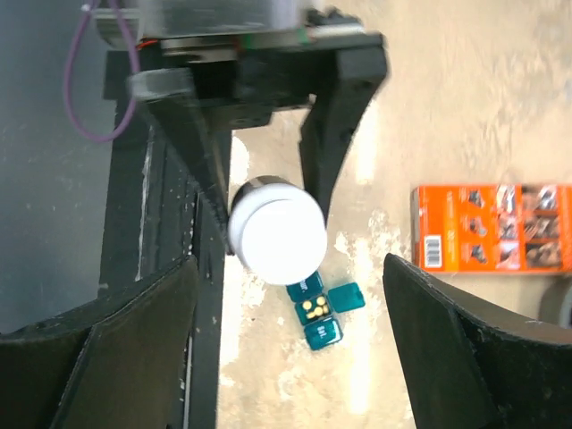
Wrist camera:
How wide is the white bottle near (277, 225) where the fingers would close on it? (in cm)
Answer:
5.4 cm
Depth reading at the white bottle near (277, 225)? (in cm)
Answer:
15.6 cm
